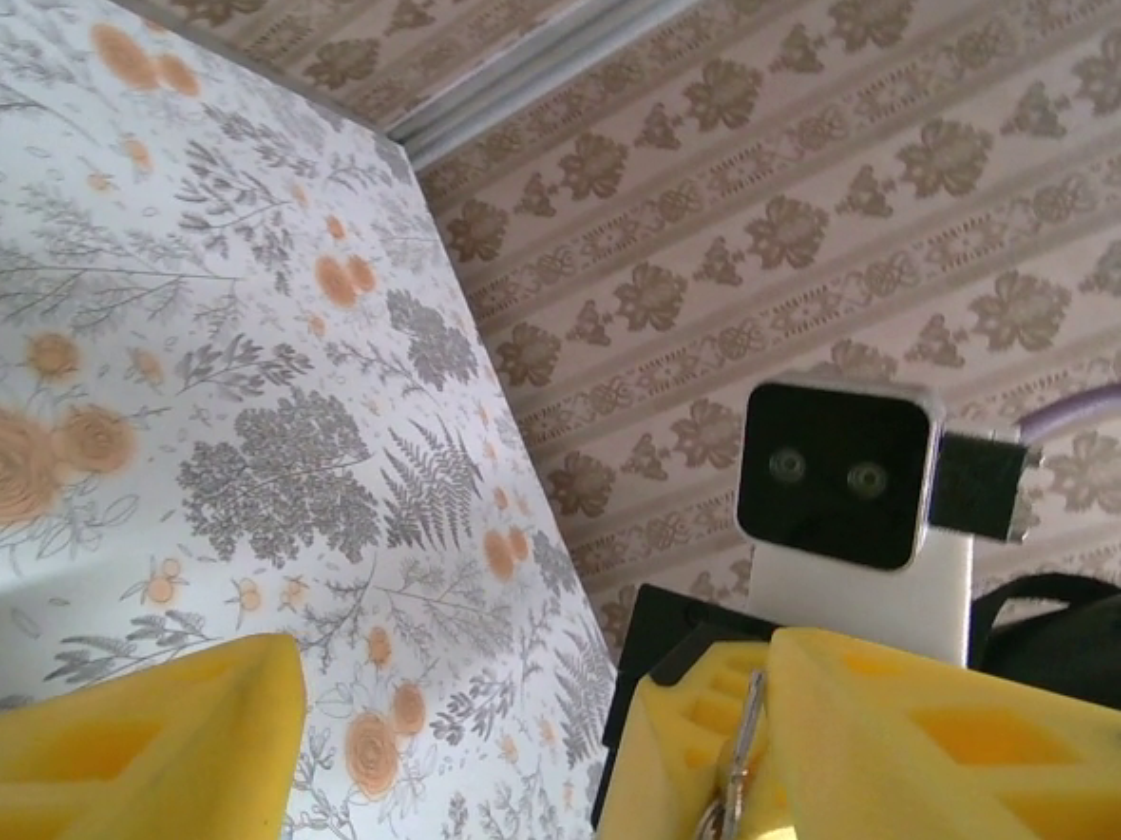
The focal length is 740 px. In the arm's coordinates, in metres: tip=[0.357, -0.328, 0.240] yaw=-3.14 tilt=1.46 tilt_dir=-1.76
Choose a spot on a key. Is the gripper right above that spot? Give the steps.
Key: pixel (738, 757)
Where the gripper would land: left of the image
Offset right in the image ≈ 0.047 m
Offset up in the image ≈ 0.004 m
Image right, in the arm's axes = (cos(yaw), sin(yaw)) = (cos(-3.14), sin(-3.14)) = (-1.000, -0.002)
Image up, in the arm's axes = (-sin(yaw), cos(yaw)) = (0.002, -1.000)
Move = offset right × image right + offset up × image up = 0.047 × (-1.000, -0.002) + 0.004 × (0.002, -1.000) = (-0.047, -0.004) m
New position = tip + move = (0.357, -0.328) + (-0.047, -0.004) = (0.310, -0.332) m
Length of the move = √((-0.047)² + (-0.004)²) = 0.047 m
Lined up (within 0.02 m)? 0.047 ≥ 0.02, so no
